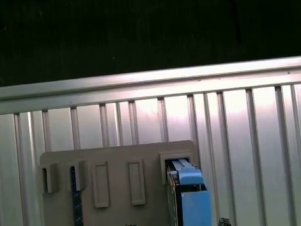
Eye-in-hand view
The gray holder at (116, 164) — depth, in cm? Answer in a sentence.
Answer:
In this image, the depth of the gray holder at (116, 164) is roughly 32.7 cm.
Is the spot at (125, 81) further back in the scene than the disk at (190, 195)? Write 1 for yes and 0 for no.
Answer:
1
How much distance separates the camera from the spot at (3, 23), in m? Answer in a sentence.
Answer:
The range from the camera to the spot at (3, 23) is 1.234 m.
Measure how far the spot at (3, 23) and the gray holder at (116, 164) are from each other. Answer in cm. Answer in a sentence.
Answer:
A straight line from the spot at (3, 23) to the gray holder at (116, 164) would be 121.7 cm long.
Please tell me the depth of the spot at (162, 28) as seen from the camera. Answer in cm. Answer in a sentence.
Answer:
In camera coordinates, the spot at (162, 28) has a depth of 117.8 cm.
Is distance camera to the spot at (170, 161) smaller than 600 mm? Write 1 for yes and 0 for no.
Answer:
1
